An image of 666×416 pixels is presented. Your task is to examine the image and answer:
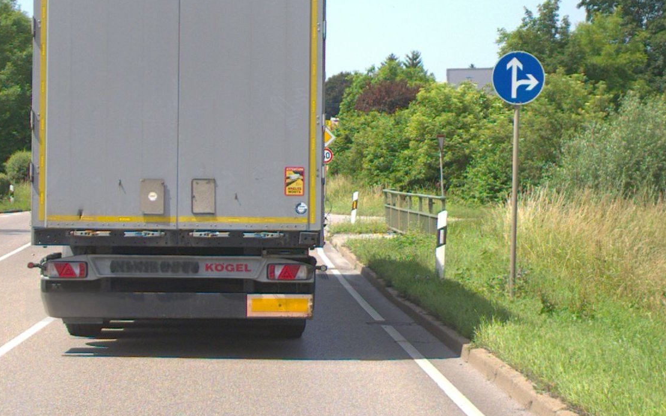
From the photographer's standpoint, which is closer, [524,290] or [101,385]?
[101,385]

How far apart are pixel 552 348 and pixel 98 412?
148 inches

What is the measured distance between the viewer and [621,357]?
51.8 ft

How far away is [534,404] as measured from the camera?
14431mm

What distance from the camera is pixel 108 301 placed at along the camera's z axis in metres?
17.4

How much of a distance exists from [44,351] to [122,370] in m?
1.78

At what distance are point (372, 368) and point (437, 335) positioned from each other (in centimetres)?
386

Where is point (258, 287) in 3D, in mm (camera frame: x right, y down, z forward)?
(-659, 702, 18307)

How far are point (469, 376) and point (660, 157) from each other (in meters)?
32.5

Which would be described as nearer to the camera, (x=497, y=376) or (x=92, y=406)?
(x=92, y=406)

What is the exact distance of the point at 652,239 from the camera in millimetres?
29371

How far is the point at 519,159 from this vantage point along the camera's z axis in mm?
79971

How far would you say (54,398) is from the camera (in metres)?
14.5

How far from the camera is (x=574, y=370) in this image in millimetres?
14166

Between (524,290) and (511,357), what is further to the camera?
(524,290)

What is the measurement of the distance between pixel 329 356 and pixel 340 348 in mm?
1058

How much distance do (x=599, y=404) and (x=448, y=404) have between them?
7.29 ft

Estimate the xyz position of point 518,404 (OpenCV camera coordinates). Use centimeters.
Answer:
(131, 138, 1457)

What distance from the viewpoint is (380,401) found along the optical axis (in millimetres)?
14728

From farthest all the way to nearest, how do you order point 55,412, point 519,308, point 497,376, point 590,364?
point 519,308
point 497,376
point 590,364
point 55,412

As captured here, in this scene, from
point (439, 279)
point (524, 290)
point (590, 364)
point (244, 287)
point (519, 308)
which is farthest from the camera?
point (439, 279)

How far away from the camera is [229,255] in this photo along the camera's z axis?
20.9 m

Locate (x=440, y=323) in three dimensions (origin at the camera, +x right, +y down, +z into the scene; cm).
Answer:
(118, 126, 2266)
